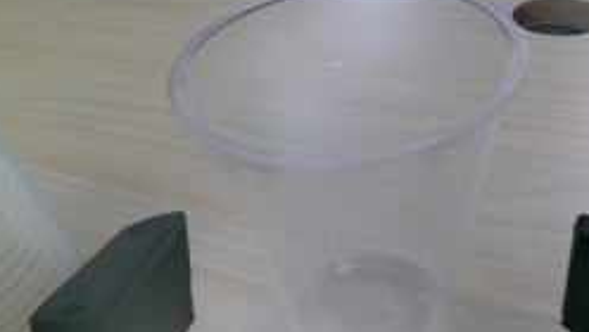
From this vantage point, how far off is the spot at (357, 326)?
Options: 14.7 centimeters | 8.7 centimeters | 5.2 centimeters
14.7 centimeters
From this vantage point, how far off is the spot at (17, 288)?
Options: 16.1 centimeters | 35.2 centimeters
16.1 centimeters
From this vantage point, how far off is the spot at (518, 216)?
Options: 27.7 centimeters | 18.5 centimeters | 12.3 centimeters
18.5 centimeters
